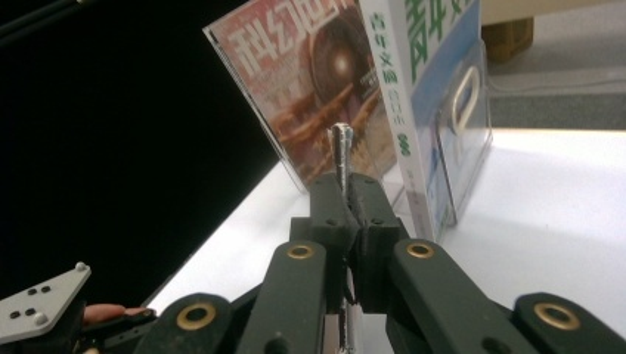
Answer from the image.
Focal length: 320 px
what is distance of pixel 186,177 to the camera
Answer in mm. 1311 millimetres or so.
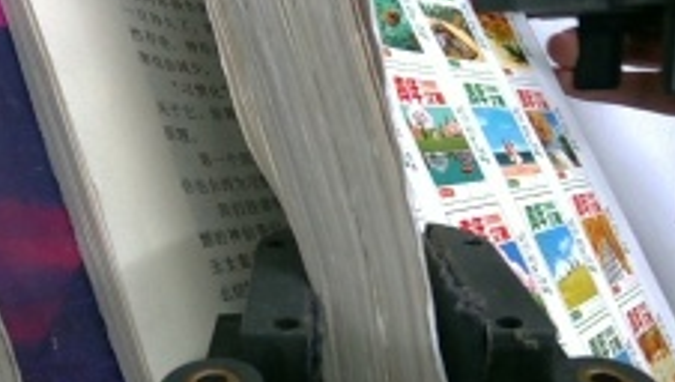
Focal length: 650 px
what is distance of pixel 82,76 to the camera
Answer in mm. 90 millimetres or so.
